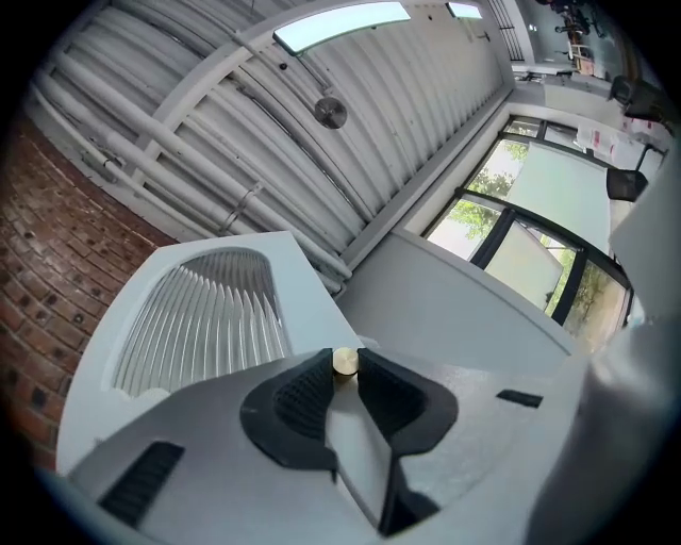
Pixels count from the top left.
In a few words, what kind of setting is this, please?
Indoor room with a brick wall

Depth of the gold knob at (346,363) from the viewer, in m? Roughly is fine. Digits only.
0.1

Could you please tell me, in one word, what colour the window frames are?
Black

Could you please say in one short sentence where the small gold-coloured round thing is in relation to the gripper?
The gold-coloured round thing is between the tips of the gripper's fingers.

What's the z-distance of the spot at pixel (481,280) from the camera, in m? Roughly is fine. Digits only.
0.9

